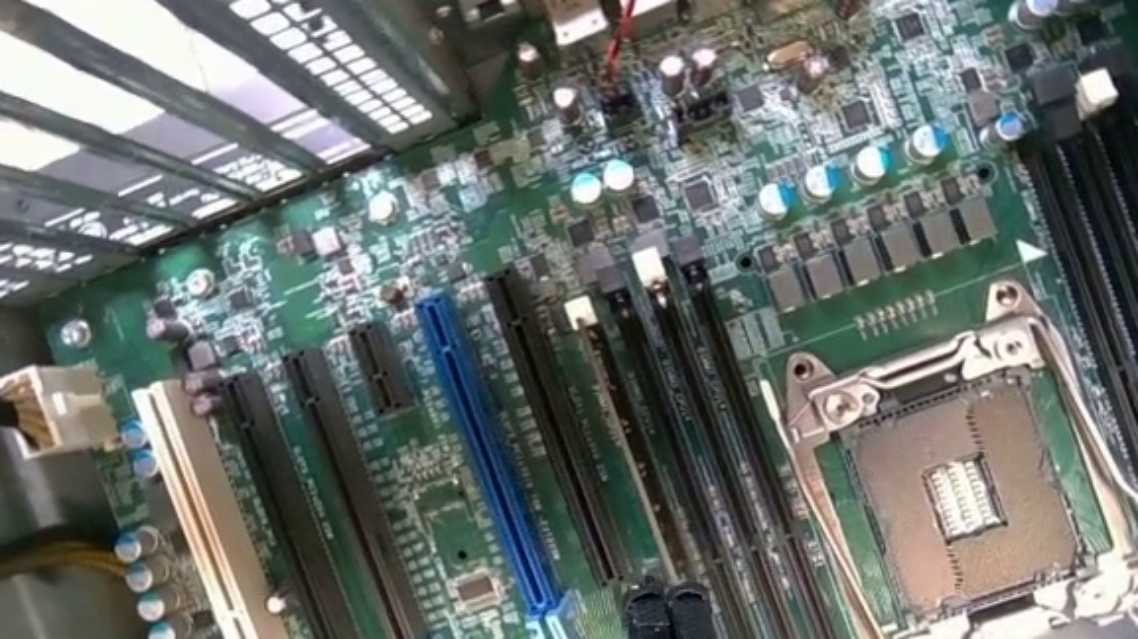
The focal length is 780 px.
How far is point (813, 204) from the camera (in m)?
0.206
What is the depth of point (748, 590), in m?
0.211
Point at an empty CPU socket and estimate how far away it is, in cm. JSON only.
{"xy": [953, 496], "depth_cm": 20.7}
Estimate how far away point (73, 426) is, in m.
0.210
